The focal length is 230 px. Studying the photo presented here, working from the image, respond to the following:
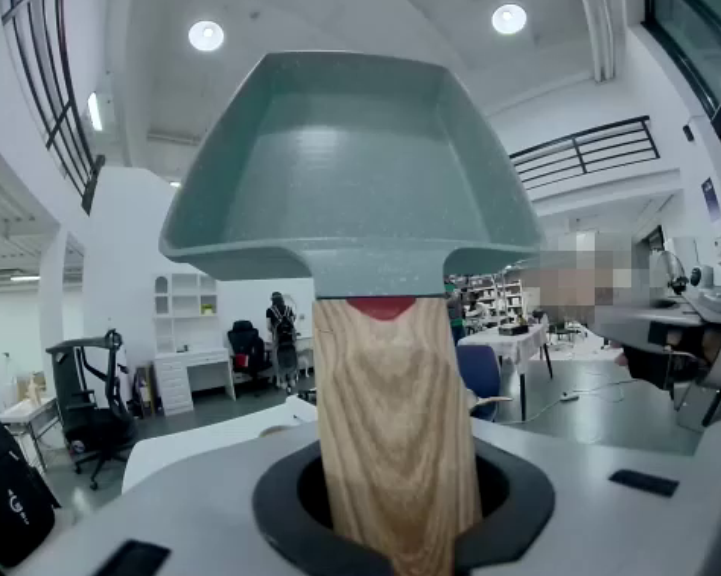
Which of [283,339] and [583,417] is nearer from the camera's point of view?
[583,417]

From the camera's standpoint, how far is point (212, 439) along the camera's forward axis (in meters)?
0.672

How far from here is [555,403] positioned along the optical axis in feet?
5.257

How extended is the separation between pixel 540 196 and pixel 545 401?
116.63 inches

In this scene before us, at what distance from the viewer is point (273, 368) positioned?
3.784 m

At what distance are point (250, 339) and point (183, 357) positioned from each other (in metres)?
1.104

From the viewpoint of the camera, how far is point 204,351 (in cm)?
286.1

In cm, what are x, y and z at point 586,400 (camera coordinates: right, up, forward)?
(217.7, -111.9, 146.8)

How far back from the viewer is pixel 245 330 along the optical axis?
362.5cm

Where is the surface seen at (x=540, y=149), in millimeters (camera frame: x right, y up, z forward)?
(2981, 2427, 2864)

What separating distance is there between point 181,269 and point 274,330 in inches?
66.54

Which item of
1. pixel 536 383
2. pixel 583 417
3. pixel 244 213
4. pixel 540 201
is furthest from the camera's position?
pixel 540 201

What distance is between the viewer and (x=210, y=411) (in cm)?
258.5

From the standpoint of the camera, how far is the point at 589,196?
2.283m

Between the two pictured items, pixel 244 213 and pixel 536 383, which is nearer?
pixel 244 213

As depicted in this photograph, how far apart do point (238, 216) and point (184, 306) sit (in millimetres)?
3854

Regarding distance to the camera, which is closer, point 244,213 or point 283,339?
point 244,213

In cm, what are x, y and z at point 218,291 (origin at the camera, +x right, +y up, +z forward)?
(-228.2, -3.9, 346.8)

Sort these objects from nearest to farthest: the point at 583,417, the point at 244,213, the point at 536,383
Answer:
the point at 244,213 → the point at 583,417 → the point at 536,383

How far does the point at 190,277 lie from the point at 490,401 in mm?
3963

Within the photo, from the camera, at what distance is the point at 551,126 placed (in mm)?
2706

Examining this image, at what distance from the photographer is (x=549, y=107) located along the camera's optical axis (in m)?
2.643

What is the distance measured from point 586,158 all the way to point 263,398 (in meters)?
6.363
